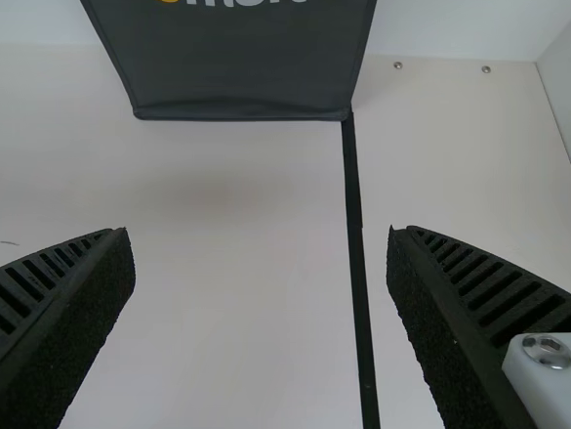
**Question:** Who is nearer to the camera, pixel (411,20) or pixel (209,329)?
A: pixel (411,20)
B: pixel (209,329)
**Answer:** B

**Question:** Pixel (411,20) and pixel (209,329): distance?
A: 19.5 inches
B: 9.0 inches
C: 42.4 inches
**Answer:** A

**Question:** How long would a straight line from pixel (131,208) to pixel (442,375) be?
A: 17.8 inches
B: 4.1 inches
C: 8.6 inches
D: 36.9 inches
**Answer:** A

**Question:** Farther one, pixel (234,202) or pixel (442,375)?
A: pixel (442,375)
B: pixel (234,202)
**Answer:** B

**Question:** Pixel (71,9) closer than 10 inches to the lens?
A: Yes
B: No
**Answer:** B

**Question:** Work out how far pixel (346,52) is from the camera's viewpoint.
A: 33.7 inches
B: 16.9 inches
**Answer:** B

